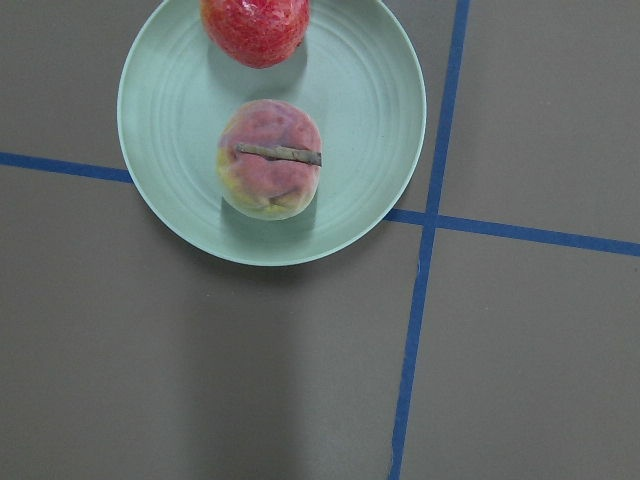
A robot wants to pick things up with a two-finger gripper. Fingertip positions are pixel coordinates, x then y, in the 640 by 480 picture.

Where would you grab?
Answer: [[221, 202], [322, 124]]

